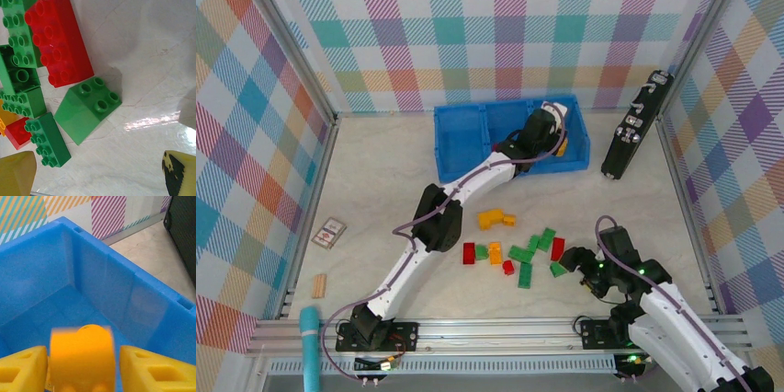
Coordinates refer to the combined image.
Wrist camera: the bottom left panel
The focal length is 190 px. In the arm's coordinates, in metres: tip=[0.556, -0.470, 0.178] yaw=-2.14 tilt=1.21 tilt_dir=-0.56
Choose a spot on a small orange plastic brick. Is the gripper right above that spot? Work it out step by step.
Small orange plastic brick: at (82, 358)
Where the gripper would land: (83, 356)
Gap right in the image ≈ -0.001 m
Gap up in the image ≈ -0.004 m
Image right, in the arm's axes = (cos(yaw), sin(yaw)) = (cos(-2.14), sin(-2.14)) = (-0.539, -0.842)
Image up, in the arm's axes = (-sin(yaw), cos(yaw)) = (0.842, -0.539)
Move = gap right × image right + gap up × image up = -0.001 × (-0.539, -0.842) + (-0.004) × (0.842, -0.539) = (-0.003, 0.003) m
Target = tip + move = (0.556, -0.470) + (-0.003, 0.003) = (0.553, -0.467) m
Distance to move = √((-0.003)² + 0.003²) = 0.004 m
Lined up (within 0.02 m)? 0.004 < 0.02, so yes
